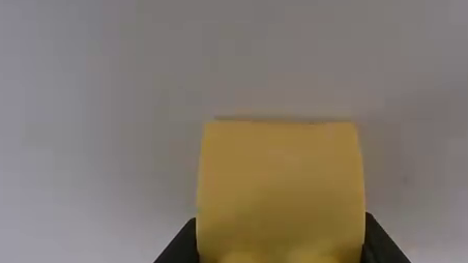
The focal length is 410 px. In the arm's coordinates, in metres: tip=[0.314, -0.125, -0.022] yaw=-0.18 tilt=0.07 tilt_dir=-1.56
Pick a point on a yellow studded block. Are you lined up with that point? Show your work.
Yellow studded block: at (281, 183)
Where the gripper would land: (279, 239)
Offset right in the image ≈ 0.001 m
Offset up in the image ≈ 0.025 m
Image right, in the arm's axes = (cos(yaw), sin(yaw)) = (cos(-0.18), sin(-0.18)) = (0.984, -0.179)
Image up, in the arm's axes = (-sin(yaw), cos(yaw)) = (0.179, 0.984)
Move = offset right · image right + offset up · image up = 0.001 · (0.984, -0.179) + 0.025 · (0.179, 0.984) = (0.005, 0.024) m
New position = tip + move = (0.314, -0.125) + (0.005, 0.024) = (0.319, -0.101) m
Distance to move = √(0.005² + 0.024²) = 0.025 m
Lined up (within 0.02 m)? 0.025 ≥ 0.02, so no
